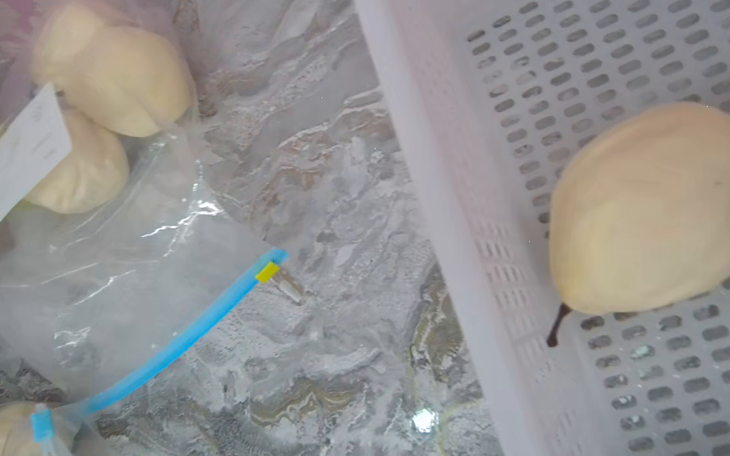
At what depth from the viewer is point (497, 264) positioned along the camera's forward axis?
0.184m

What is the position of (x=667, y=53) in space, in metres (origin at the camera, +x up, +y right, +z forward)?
(0.085, 0.157, 0.253)

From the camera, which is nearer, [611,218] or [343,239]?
[611,218]

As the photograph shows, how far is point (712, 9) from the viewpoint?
25.0 cm

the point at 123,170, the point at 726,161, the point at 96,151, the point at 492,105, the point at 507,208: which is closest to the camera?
the point at 726,161

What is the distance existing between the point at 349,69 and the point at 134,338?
10.21 inches

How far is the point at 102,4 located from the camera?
0.328m

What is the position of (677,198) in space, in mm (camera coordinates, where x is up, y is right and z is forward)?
(9, 112, 171)

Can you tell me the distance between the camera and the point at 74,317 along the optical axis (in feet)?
1.198

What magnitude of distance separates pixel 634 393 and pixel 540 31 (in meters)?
0.191

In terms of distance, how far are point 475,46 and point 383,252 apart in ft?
0.430

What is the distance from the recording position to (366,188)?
0.984ft

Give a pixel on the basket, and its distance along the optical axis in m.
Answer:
(431, 151), 0.175 m

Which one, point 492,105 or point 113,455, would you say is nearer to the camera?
point 492,105

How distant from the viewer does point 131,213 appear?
0.362 meters

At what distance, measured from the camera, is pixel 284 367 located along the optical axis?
11.71 inches

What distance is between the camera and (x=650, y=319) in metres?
0.232

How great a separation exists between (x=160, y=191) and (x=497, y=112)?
10.38 inches
